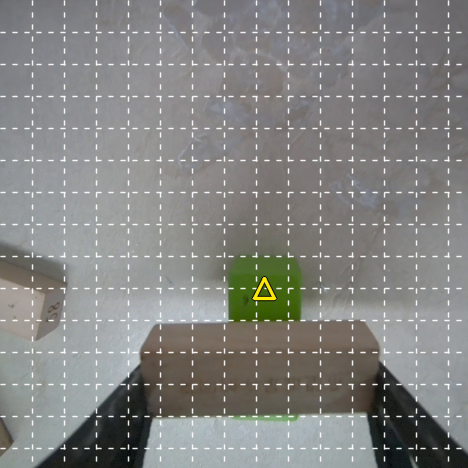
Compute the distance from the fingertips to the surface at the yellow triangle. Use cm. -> about 3.1 centimetres
